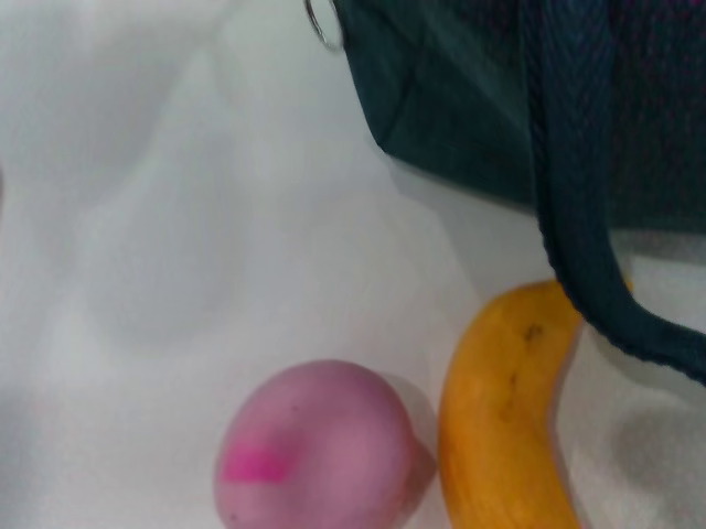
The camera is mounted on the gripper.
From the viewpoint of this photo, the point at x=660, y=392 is 24.4 centimetres away.
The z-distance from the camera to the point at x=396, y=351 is 25.8 centimetres.
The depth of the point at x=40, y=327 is 27.5 centimetres.
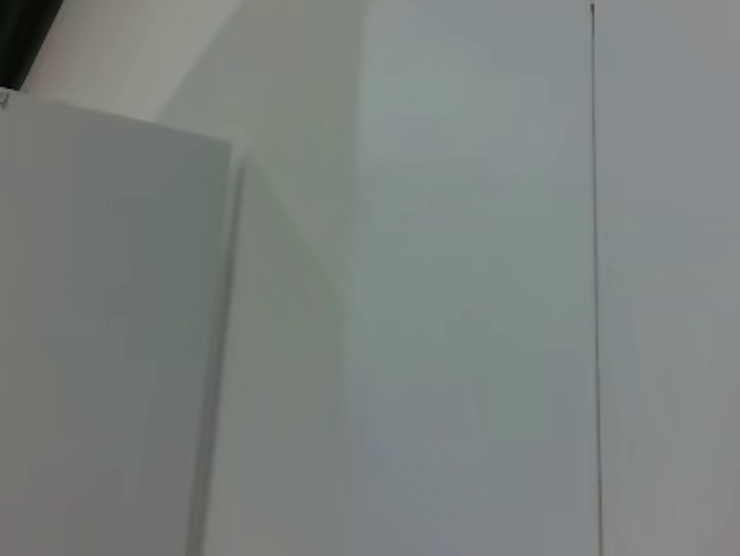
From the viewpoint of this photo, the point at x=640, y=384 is 69.5 centimetres away.
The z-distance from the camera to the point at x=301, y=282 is 117.8 centimetres.
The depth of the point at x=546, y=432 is 76.8 centimetres.
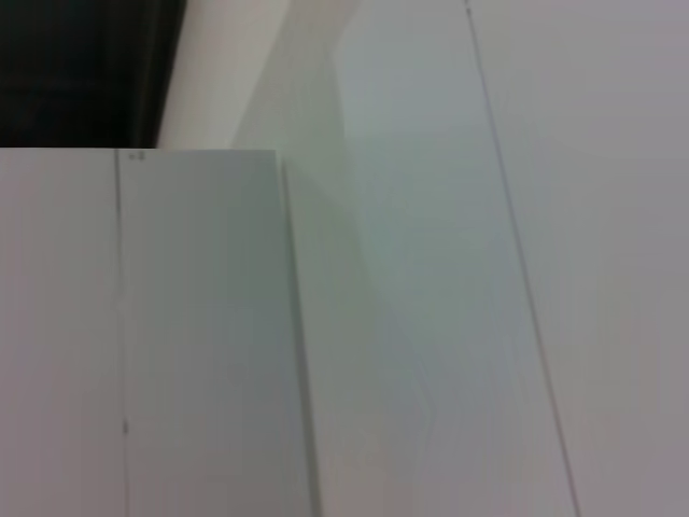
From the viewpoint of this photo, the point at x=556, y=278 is 62.6 centimetres away.
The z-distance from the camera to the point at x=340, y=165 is 107.9 centimetres.
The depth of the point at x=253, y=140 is 156.8 centimetres.
